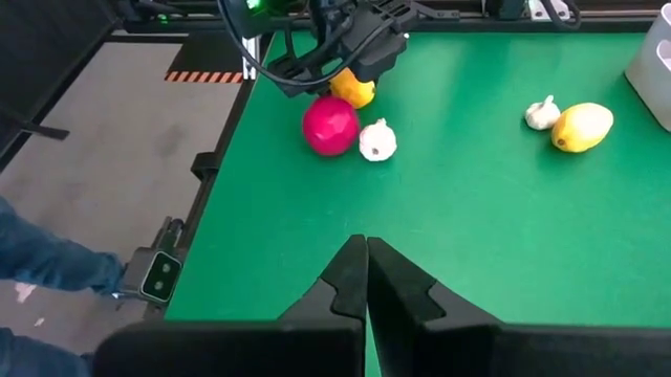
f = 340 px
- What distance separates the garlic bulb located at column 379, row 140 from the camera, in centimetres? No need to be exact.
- 38 cm.
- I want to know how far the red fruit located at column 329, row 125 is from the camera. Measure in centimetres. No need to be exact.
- 38 cm.
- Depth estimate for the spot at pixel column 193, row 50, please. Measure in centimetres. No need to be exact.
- 195 cm.
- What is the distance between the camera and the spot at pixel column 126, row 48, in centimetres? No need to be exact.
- 204 cm.
